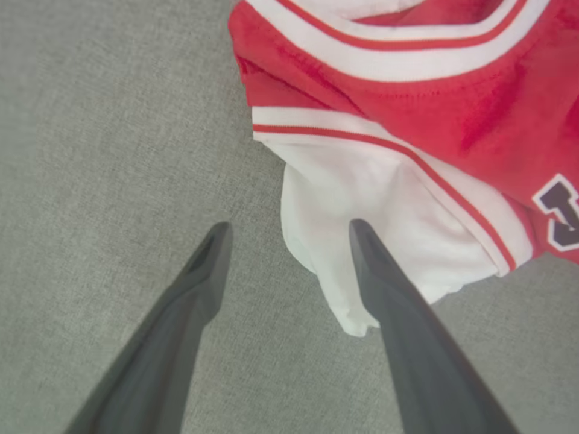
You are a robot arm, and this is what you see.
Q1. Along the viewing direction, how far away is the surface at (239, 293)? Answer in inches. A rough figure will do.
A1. around 6 inches

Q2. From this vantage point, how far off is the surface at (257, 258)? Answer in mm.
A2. around 162 millimetres

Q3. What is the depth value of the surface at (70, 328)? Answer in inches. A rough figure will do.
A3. around 7 inches

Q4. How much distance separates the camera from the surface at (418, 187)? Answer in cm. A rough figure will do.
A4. around 14 centimetres

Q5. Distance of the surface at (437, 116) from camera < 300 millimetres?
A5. yes

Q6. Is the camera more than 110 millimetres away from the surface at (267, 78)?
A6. yes

